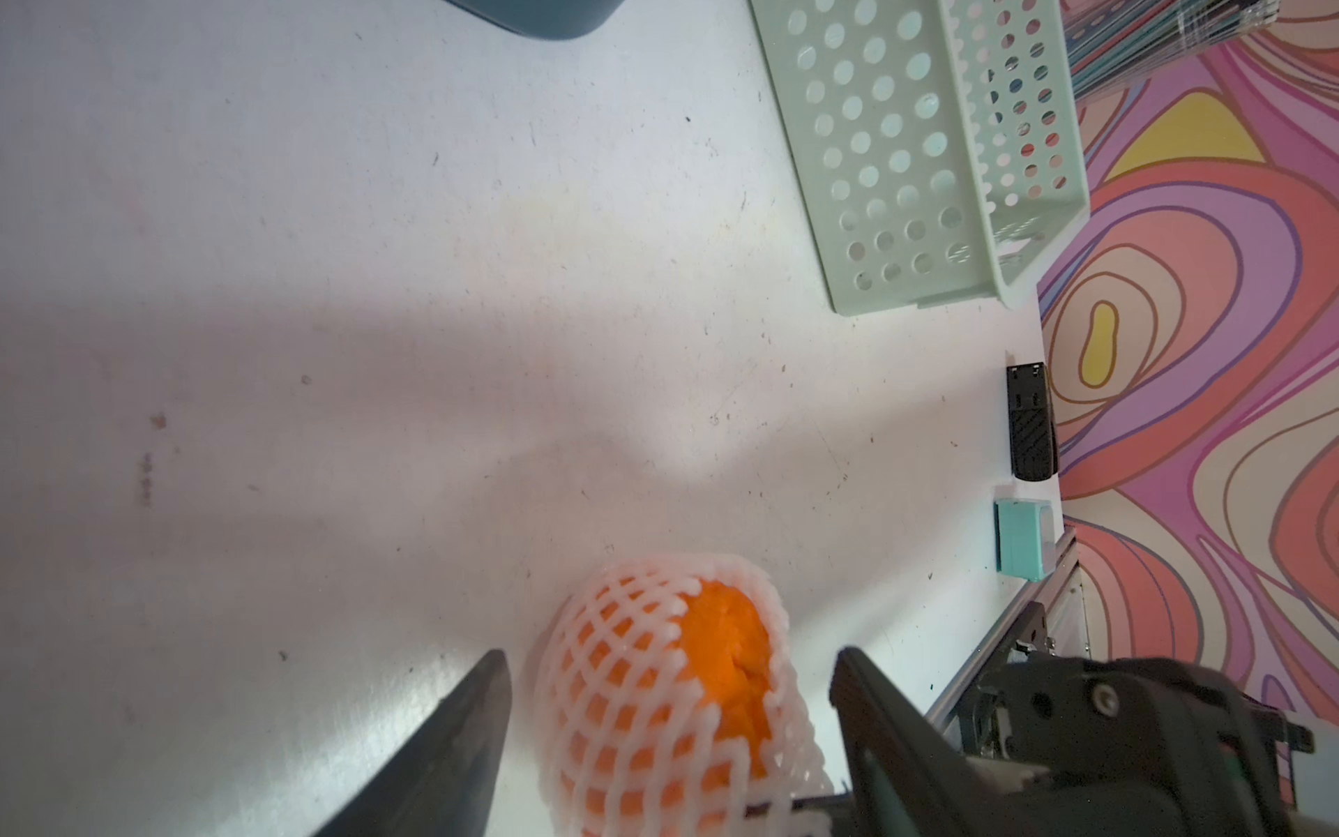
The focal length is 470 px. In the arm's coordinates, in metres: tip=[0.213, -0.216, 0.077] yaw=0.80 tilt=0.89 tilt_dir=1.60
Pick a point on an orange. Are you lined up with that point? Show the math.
Orange: at (724, 652)
Going straight down, the gripper lands at: (562, 621)
Error right in the picture ≈ 0.021 m
Error up in the picture ≈ -0.002 m
Picture right, in the arm's axes = (cos(yaw), sin(yaw)) = (cos(0.80), sin(0.80)) = (0.697, 0.717)
Picture up, in the arm's axes = (-sin(yaw), cos(yaw)) = (-0.717, 0.697)
Move = error right × picture right + error up × picture up = 0.021 × (0.697, 0.717) + (-0.002) × (-0.717, 0.697) = (0.016, 0.014) m
Target = tip + move = (0.213, -0.216) + (0.016, 0.014) = (0.229, -0.202) m
Distance to move = √(0.016² + 0.014²) = 0.021 m
Lined up (within 0.02 m)? 0.021 ≥ 0.02, so no
